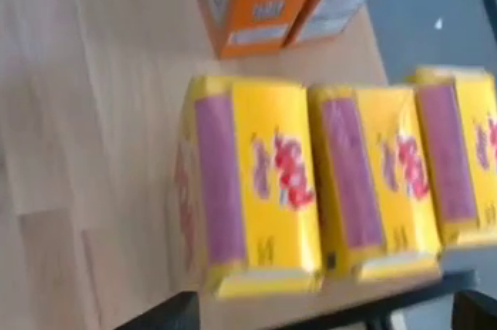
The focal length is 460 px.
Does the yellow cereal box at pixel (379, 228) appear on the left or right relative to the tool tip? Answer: Right.
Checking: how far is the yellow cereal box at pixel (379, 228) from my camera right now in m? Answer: 0.158 metres.
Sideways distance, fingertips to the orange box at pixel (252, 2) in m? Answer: Left by 0.029 metres.
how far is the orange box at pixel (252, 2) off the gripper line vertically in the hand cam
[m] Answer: Up by 0.082 metres.
